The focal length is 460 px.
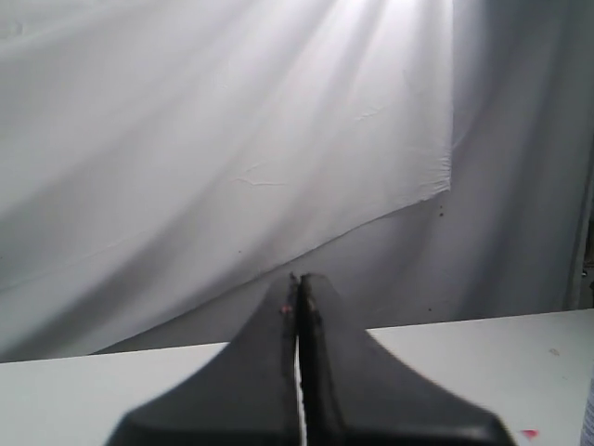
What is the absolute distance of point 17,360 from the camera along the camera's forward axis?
0.88 metres

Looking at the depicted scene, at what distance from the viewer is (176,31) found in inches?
34.37

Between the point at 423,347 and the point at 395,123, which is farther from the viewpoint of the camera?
the point at 395,123

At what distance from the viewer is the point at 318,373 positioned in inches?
3.00

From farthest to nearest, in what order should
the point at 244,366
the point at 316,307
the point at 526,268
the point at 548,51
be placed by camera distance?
the point at 526,268 > the point at 548,51 > the point at 316,307 > the point at 244,366

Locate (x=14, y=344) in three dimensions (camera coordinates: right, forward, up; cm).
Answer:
(-53.5, 87.9, -27.0)

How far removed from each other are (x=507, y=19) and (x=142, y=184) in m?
0.91

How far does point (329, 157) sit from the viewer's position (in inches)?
40.90

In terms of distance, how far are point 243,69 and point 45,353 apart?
685 millimetres

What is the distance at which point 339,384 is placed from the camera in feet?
0.22

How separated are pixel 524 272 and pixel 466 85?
0.57m

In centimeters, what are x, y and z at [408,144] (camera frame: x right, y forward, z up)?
(27.1, 109.2, 13.8)

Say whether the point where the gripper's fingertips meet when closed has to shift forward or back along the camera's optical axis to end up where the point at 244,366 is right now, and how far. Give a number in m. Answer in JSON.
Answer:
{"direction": "back", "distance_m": 0.047}

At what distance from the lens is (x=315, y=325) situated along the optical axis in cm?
9.0

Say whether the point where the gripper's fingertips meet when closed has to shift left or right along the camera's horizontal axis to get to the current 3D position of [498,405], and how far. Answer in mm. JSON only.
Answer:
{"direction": "right", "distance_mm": 269}

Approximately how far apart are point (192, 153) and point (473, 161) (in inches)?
27.45

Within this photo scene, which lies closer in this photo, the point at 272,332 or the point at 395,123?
the point at 272,332

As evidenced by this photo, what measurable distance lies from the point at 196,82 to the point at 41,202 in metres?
0.37

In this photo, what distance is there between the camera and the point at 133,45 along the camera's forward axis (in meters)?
0.85

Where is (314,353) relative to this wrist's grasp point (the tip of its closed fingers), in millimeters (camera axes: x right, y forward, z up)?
(2, -32, 3)

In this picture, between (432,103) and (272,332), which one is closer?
(272,332)

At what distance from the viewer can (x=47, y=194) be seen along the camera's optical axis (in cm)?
85.9

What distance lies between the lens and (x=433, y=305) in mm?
1226

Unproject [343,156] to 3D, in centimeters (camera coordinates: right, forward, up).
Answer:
(11.2, 105.0, 10.6)

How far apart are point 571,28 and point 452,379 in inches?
36.58

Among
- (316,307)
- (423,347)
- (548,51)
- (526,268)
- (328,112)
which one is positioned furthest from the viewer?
(526,268)

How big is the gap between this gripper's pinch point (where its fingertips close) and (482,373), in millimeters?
678
